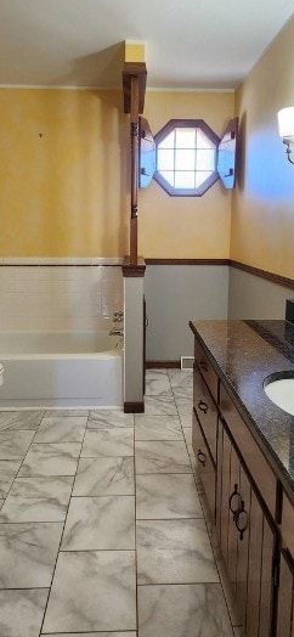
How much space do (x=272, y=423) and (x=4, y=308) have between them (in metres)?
3.08

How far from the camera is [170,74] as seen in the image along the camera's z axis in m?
2.99

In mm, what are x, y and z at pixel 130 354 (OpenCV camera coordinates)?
(-118, 244, 2864)

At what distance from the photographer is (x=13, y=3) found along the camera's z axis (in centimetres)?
197

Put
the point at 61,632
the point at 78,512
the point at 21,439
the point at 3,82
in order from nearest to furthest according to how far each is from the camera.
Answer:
1. the point at 61,632
2. the point at 78,512
3. the point at 21,439
4. the point at 3,82

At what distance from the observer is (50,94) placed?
10.7 feet

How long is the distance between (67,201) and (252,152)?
166 centimetres

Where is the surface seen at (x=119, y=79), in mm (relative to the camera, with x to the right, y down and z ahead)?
(-229, -2005, 3078)

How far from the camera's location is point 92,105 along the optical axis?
3.30 meters

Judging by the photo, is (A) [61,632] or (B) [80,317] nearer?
(A) [61,632]

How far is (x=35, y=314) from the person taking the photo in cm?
366

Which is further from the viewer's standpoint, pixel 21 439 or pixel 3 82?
pixel 3 82

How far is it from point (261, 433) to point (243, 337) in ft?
2.81

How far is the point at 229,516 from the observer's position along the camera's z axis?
1.45 meters

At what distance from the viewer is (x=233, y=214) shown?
11.4ft

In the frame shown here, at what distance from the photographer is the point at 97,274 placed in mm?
3637

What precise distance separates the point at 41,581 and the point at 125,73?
2.76 m

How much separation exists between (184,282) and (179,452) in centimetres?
168

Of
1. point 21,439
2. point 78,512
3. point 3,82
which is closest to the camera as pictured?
point 78,512

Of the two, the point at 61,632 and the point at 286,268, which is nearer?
the point at 61,632

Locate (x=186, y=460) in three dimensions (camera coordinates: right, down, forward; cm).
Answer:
(23, 81, 239)

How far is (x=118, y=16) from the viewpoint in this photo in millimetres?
2096

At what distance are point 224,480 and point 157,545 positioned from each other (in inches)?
20.3
